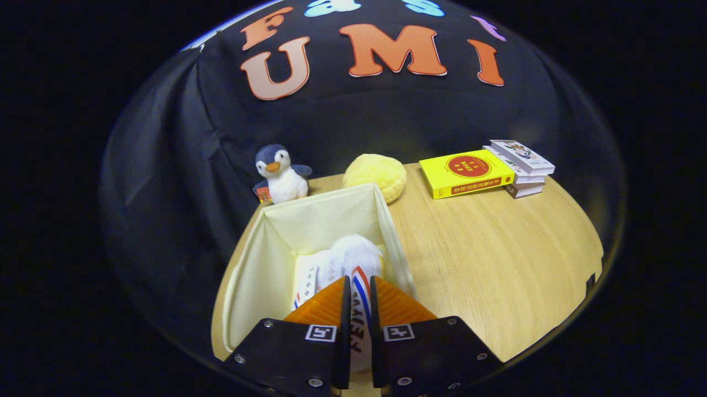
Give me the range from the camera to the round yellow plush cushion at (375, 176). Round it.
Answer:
about 41 cm
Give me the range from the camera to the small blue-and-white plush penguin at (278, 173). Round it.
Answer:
about 46 cm
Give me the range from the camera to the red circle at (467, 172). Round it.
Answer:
about 44 cm
